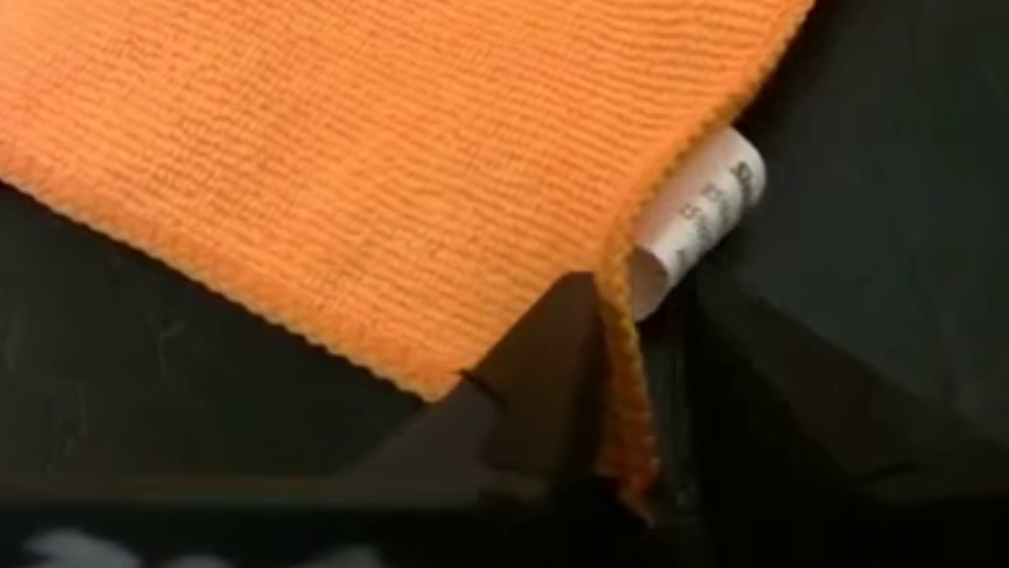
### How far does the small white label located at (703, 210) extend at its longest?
About 0.023 m.

